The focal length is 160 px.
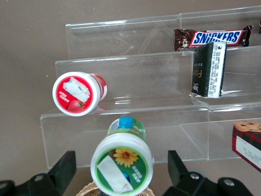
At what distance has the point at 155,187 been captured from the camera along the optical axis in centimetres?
38.8

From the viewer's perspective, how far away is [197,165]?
1.242ft

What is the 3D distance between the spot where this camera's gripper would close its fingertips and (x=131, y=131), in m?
0.022

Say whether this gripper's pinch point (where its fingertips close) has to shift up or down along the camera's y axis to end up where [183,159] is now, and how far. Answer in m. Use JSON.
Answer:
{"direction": "down", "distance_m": 0.033}

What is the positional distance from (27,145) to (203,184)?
420 millimetres

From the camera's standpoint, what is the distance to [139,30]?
1.109 ft

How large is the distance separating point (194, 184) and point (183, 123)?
0.133 meters

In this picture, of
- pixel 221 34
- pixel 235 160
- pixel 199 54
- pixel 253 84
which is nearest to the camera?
pixel 199 54

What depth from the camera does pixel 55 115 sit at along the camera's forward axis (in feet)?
0.693

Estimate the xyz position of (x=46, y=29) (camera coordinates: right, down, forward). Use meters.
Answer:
(-0.190, -0.151, 0.342)

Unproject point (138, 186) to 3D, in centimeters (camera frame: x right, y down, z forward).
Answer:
(0.5, 7.6, 13.3)

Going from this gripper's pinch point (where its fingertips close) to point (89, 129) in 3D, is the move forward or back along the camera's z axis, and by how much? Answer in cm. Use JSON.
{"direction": "forward", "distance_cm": 6.4}

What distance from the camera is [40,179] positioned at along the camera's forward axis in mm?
94

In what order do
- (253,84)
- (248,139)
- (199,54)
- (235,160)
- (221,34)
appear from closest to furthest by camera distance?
(248,139) < (199,54) < (221,34) < (253,84) < (235,160)

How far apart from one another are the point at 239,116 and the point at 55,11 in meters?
0.395

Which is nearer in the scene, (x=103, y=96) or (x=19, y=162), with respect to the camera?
(x=103, y=96)

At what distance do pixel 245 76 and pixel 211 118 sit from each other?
0.183 metres

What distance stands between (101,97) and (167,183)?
0.299m

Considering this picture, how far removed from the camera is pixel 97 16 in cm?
33.6

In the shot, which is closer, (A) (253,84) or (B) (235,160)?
(A) (253,84)

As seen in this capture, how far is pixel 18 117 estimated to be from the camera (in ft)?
1.213

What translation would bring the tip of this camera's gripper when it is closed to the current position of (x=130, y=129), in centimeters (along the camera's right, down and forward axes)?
(0.8, -2.1, 0.6)

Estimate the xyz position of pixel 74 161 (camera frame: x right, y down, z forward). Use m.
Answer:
(-0.051, 0.055, 0.137)

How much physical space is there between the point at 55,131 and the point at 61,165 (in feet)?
0.384

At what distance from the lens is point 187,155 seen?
22.1 cm

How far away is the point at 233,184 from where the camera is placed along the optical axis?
0.283 ft
